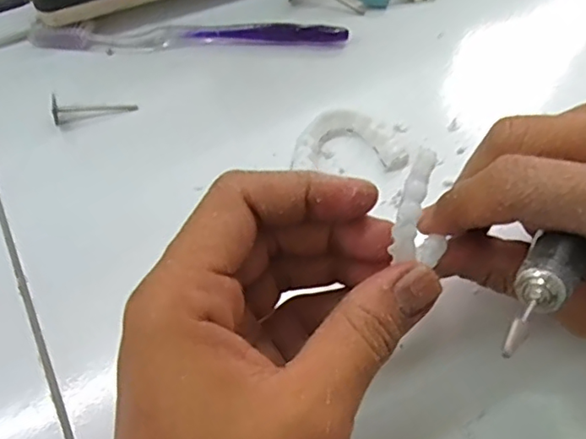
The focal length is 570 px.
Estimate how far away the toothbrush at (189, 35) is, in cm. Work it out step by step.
Edges: (28, 35), (350, 35)
True size parallel to the image plane ~ 19.3 cm
Apparent size = 350 - 28 = 322 px
Depth = focal length * true size / apparent size = 570 * 19.3 / 322 = 34.2 cm
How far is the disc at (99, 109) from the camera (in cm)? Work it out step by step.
Edges: (51, 97), (138, 109)
True size parallel to the image plane ~ 4.9 cm
Apparent size = sqrt((138 - 51)**2 + (109 - 97)**2) = 88 px
Depth = focal length * true size / apparent size = 570 * 4.9 / 88 = 31.7 cm
